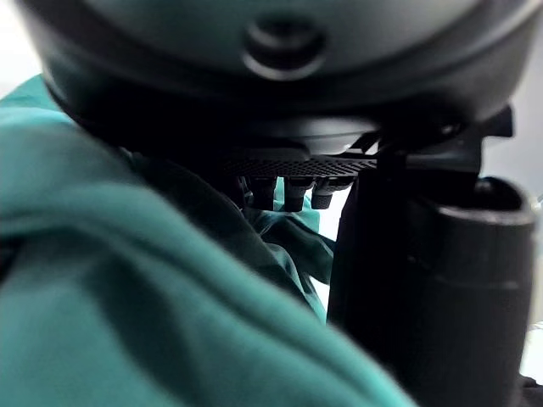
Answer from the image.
Is the camera closer to the spot at pixel (281,171) than to the spot at pixel (90,24)? Reply YES or NO. NO
What's the depth of the green cloth seen at (127,322) in this frame? 45 millimetres
From the camera, how far is the spot at pixel (260,53)? 43 millimetres
What is the distance between the spot at pixel (260,53) and the green cloth seen at (127,322), measured point to point? 52 millimetres
Work out how far the spot at pixel (528,325) is from the spot at pixel (479,362). 14 millimetres
